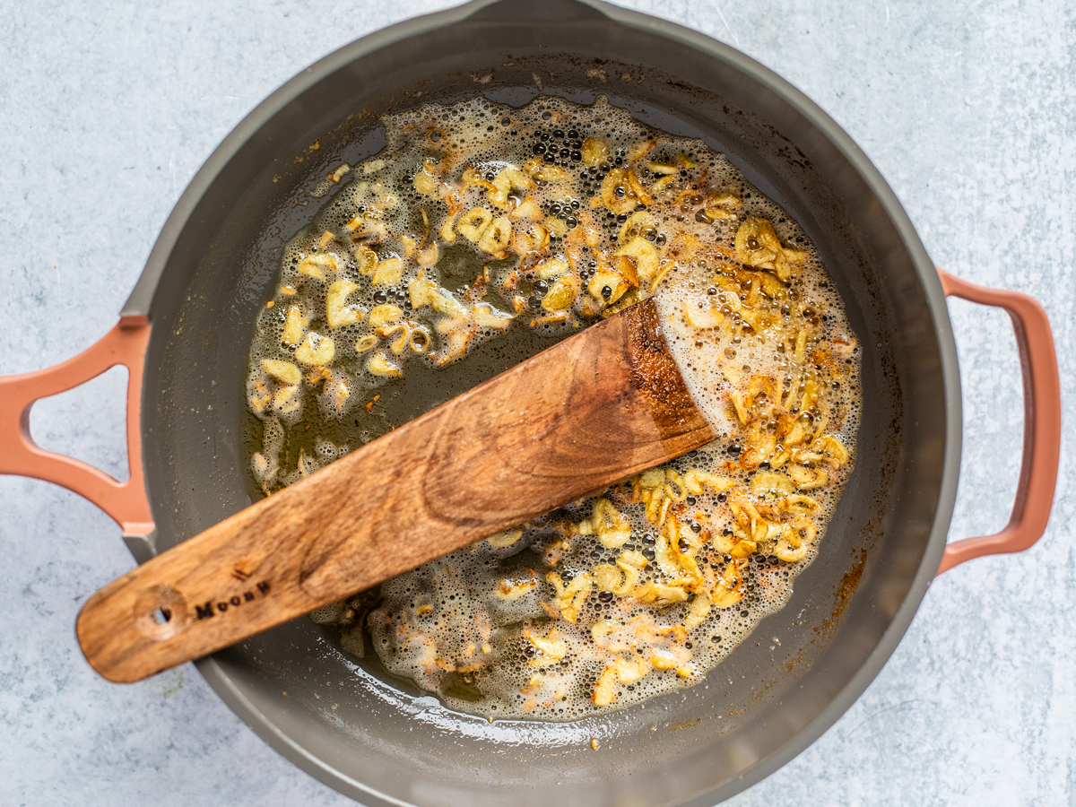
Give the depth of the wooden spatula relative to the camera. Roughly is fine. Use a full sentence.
The wooden spatula is at a depth of 0.32 m.
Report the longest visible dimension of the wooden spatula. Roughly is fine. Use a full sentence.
In the real world, the longest dimension of the wooden spatula is about 0.23 m.
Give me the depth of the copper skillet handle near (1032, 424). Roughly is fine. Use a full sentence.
Measured from the camera, the copper skillet handle near (1032, 424) is 0.31 m away.
